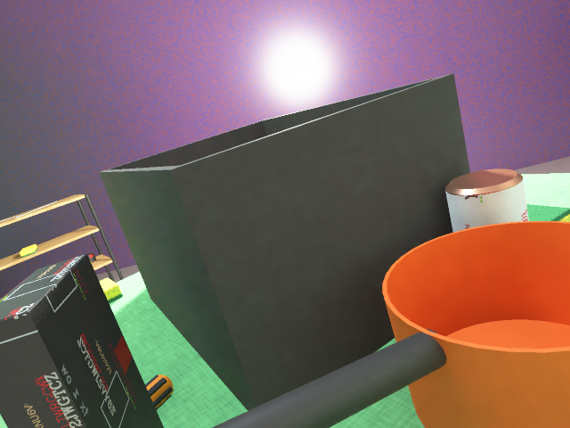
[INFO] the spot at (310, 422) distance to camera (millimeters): 184
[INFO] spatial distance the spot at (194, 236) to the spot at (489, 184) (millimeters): 262
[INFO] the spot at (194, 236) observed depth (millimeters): 281
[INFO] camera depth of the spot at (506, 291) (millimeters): 357
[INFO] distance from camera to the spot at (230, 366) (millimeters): 343
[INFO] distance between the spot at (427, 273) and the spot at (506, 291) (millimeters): 74
